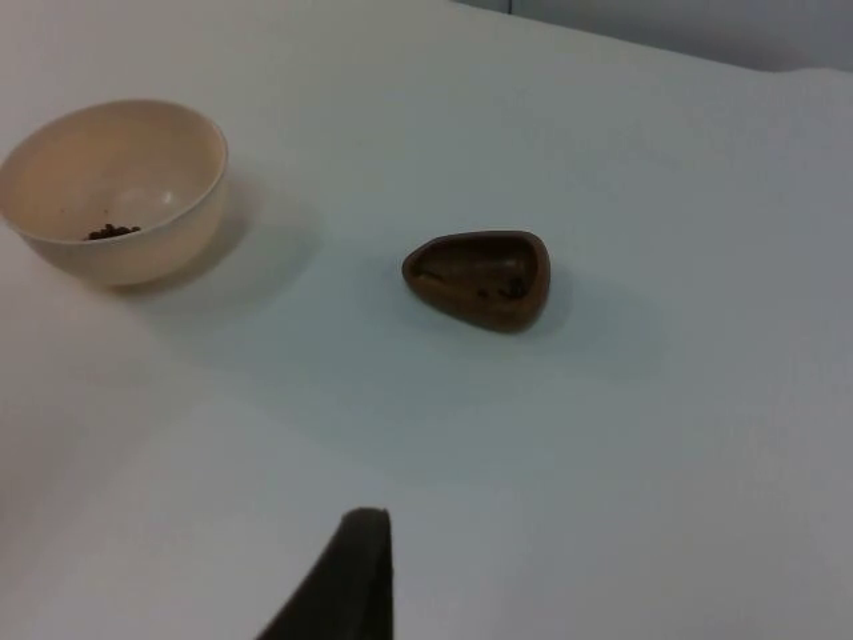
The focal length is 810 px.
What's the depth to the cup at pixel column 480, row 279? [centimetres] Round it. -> The depth is 53 centimetres.
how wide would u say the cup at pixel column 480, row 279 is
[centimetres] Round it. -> 9 centimetres wide.
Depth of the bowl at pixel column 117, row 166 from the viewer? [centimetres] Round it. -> Close to 58 centimetres.
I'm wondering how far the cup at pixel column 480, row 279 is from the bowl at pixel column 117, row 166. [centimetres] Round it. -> It comes to 27 centimetres.
